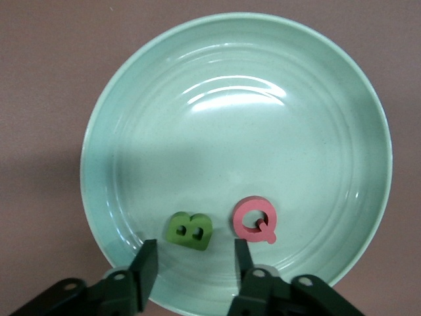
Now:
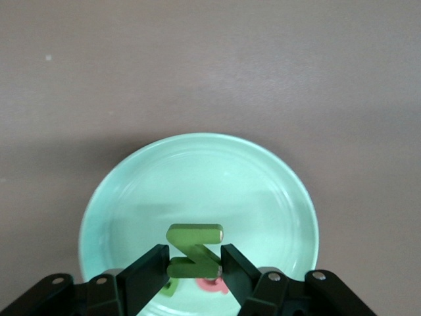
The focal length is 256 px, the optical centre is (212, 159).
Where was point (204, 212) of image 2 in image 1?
[238, 138]
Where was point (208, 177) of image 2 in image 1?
[241, 89]
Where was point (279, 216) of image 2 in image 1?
[332, 138]
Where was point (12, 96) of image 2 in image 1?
out of view
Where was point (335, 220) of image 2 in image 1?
[399, 143]
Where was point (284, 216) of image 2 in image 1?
[339, 137]
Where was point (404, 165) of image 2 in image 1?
out of view
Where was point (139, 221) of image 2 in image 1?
[154, 154]
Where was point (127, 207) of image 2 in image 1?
[138, 134]
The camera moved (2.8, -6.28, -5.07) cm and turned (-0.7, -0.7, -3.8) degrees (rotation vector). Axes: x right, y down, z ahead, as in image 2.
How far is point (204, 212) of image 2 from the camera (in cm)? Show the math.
In image 1: (238, 138)
Lens distortion: small
Without the rotation = (238, 138) rotated by (0.7, 0.7, 3.8) degrees = (243, 137)
Disparity in y = 137 − 212 = -75 px
Pixels from centre = 137 − 159 = -22 px
Depth = (focal length × move down − pixels from centre × move ahead) / disparity = (256 × (-6.28) − (-22) × (-5.07)) / (-75) = (-1607.68 − 111.54) / (-75) = -1719.22 / (-75) = 22.9 cm
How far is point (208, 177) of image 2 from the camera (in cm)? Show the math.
In image 1: (241, 89)
Lens distortion: small
Without the rotation = (241, 89) rotated by (0.7, 0.7, 3.8) degrees = (249, 88)
Disparity in y = 88 − 177 = -89 px
Pixels from centre = 88 − 159 = -71 px
Depth = (focal length × move down − pixels from centre × move ahead) / disparity = (256 × (-6.28) − (-71) × (-5.07)) / (-89) = (-1607.68 − 359.97) / (-89) = -1967.65 / (-89) = 22.1 cm
